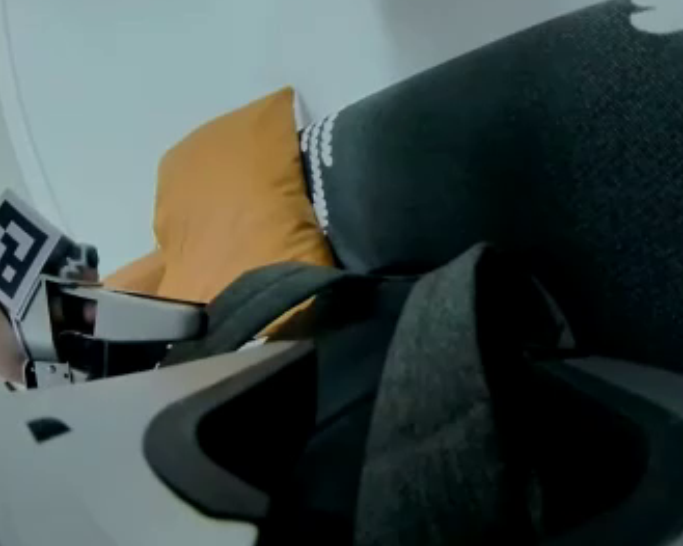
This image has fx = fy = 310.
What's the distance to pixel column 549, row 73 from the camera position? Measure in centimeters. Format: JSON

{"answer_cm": 13.2}

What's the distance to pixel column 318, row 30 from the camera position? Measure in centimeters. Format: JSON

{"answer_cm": 41.8}

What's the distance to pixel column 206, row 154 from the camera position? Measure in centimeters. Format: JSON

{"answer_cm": 62.2}

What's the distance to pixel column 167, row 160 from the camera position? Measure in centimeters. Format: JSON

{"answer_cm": 69.8}

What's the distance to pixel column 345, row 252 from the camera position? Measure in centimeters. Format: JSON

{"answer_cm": 51.3}

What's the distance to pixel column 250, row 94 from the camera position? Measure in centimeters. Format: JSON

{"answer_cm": 82.7}

